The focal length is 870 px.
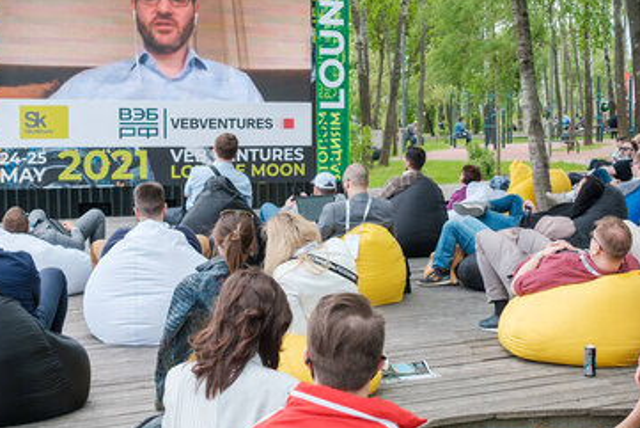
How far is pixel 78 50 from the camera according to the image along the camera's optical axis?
488 inches

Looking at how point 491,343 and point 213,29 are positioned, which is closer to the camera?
point 491,343

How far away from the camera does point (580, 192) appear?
7548mm

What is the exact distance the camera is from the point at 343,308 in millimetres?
2223

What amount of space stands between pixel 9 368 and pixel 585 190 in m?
5.01

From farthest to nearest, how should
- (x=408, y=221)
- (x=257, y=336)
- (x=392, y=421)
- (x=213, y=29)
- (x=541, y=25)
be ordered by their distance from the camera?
(x=541, y=25) → (x=213, y=29) → (x=408, y=221) → (x=257, y=336) → (x=392, y=421)

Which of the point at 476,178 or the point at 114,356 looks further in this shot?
the point at 476,178

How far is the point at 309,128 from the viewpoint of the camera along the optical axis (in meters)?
13.6

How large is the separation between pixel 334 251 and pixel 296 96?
28.2ft

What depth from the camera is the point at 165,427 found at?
2.73 m

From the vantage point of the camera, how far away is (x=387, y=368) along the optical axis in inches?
200

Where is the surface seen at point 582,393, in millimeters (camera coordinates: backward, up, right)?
(-4644, -964, 1412)

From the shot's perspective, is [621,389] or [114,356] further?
[114,356]

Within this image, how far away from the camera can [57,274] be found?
17.2 feet

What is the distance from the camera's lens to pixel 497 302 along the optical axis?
20.5 ft

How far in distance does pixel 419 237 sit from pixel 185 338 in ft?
16.4

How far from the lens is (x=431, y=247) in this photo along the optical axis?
9.15 metres

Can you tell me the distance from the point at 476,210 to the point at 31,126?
6.77 metres

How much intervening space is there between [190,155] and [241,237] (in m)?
8.68

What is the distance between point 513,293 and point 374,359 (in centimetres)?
406

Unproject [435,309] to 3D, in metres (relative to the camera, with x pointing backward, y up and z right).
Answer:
(-6.92, -0.76, 0.92)

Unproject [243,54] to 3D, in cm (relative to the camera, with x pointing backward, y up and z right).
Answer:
(-1320, 242, -115)

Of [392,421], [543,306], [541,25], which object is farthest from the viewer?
[541,25]
